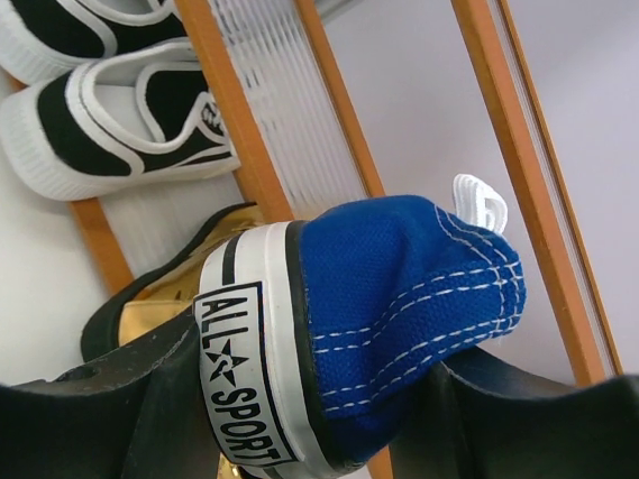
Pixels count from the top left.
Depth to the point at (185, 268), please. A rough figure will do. Roughly 299 millimeters
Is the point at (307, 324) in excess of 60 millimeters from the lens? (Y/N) Y
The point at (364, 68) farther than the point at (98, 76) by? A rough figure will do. Roughly 285 millimeters
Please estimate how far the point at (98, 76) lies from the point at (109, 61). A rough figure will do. Roughly 12 millimeters
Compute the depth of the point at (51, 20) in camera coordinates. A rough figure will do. Roughly 257 millimeters
